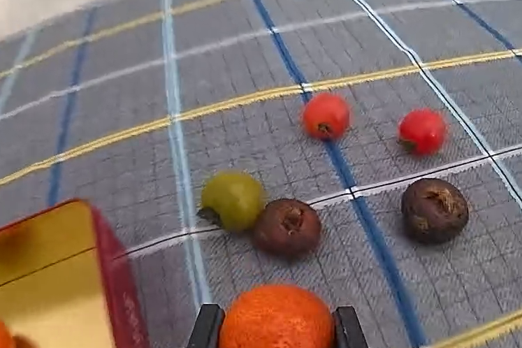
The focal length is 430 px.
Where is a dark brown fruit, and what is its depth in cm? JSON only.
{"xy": [434, 209], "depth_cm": 22.4}
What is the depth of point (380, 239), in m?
0.242
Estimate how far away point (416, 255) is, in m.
0.231
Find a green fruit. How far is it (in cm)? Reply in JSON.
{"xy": [232, 200], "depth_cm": 23.8}
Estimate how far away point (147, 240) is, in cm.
26.3
